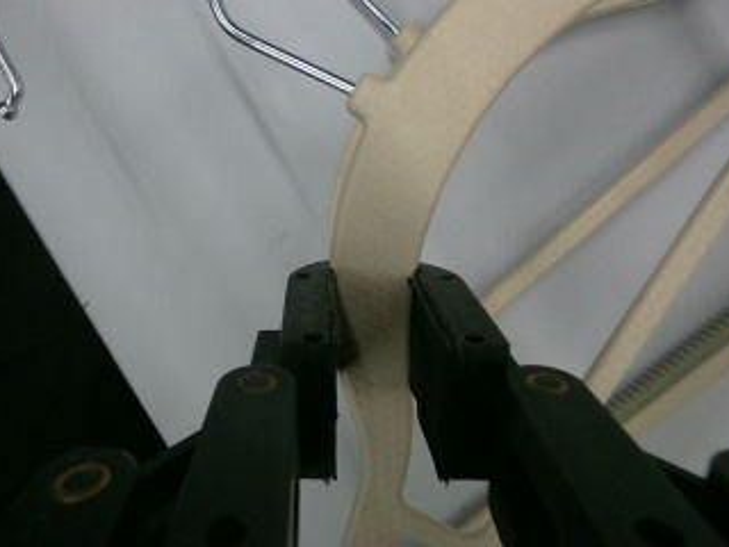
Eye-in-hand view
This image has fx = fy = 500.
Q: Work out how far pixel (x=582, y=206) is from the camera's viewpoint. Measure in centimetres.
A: Its depth is about 14.5 centimetres.
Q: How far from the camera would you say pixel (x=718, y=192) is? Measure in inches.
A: About 5.6 inches.
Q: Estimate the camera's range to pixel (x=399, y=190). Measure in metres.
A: Somewhere near 0.081 metres.
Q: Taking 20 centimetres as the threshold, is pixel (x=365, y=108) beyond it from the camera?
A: No
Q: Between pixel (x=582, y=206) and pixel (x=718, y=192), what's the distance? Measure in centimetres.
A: Approximately 3.6 centimetres.
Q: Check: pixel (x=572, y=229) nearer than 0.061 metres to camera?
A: No
